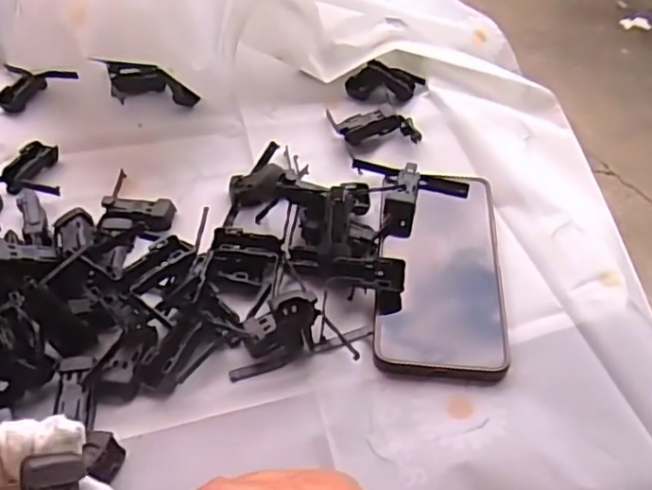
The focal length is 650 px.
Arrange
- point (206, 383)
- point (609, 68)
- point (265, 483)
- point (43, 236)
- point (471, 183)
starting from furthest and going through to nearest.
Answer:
point (609, 68)
point (471, 183)
point (43, 236)
point (206, 383)
point (265, 483)

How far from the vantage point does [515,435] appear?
338 millimetres

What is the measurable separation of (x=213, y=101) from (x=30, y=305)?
0.251 meters

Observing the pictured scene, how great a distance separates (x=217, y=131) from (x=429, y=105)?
17.4 cm

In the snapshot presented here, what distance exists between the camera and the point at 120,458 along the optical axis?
32.8cm

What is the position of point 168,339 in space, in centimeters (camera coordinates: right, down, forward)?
(-9.0, 5.4, 37.1)

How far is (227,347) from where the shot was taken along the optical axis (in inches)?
14.92

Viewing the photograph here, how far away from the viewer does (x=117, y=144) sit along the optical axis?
511 mm

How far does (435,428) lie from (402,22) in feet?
1.341

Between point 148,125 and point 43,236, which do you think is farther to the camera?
point 148,125

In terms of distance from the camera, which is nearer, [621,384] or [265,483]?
[265,483]

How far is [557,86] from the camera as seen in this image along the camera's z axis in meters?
1.560

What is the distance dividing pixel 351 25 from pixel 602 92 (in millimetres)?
1170

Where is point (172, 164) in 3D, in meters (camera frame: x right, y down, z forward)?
(-0.117, -0.062, 0.491)

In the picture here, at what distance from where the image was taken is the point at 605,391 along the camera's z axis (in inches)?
13.95

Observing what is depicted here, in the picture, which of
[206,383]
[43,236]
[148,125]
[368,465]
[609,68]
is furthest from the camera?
[609,68]

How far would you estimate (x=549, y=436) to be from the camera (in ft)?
1.109

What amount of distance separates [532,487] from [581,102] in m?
1.396

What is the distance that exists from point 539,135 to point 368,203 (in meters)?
0.186

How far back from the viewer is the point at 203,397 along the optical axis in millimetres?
357

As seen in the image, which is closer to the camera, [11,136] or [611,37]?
[11,136]

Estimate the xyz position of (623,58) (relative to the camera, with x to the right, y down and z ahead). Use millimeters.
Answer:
(779, -489, 1692)

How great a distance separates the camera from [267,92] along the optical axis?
0.548 metres
